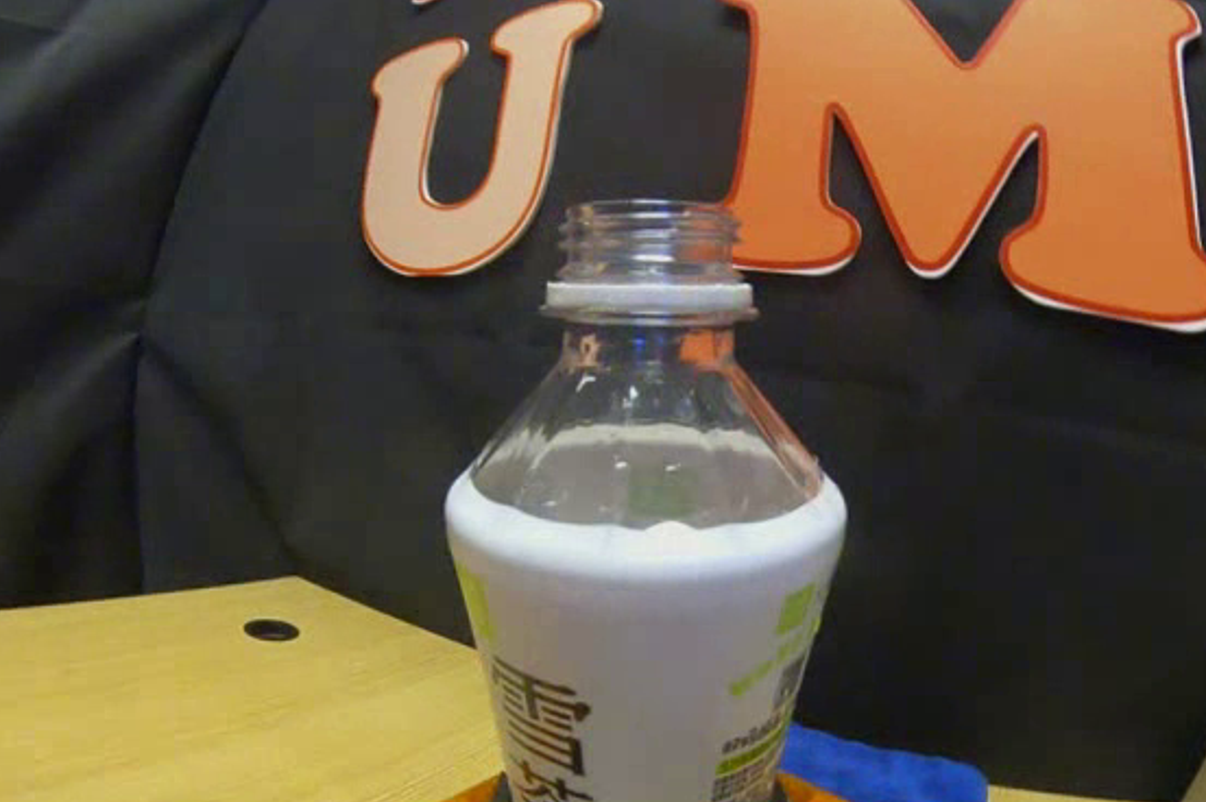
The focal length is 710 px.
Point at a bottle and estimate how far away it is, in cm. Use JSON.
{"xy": [642, 508], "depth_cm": 7.6}
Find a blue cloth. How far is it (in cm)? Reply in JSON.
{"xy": [923, 792], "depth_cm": 36.4}
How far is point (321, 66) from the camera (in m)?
0.663
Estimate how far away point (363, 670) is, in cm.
52.4
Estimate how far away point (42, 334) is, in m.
0.633
